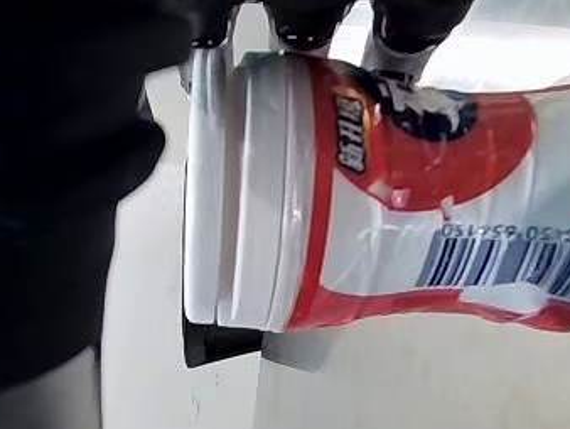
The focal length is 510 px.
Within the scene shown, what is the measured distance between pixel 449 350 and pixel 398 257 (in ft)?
0.436

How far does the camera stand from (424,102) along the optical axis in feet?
0.395

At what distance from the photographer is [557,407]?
16.7cm

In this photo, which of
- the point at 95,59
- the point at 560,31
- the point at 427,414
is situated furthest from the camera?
the point at 427,414

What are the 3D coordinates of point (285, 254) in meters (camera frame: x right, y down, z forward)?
(0.000, 0.009, 0.110)

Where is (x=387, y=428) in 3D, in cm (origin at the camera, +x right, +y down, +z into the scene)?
(5.6, 11.9, 28.8)

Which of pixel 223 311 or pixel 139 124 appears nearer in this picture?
pixel 139 124

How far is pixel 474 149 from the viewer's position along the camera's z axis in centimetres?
11.9

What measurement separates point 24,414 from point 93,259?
2.2 cm

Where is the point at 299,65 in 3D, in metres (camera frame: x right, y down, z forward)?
(0.003, -0.032, 0.115)

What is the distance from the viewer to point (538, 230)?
0.123 metres

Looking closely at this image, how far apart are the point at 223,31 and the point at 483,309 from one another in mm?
92

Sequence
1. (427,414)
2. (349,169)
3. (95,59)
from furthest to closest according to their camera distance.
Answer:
(427,414)
(349,169)
(95,59)

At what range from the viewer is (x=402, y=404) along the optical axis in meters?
0.270

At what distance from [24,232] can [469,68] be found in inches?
8.58

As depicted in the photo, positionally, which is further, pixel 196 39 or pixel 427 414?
pixel 427 414

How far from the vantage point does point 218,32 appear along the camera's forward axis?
111 millimetres

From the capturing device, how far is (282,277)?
0.112m

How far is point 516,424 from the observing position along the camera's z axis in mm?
184

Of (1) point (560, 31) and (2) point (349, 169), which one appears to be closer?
(2) point (349, 169)

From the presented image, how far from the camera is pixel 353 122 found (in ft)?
0.364
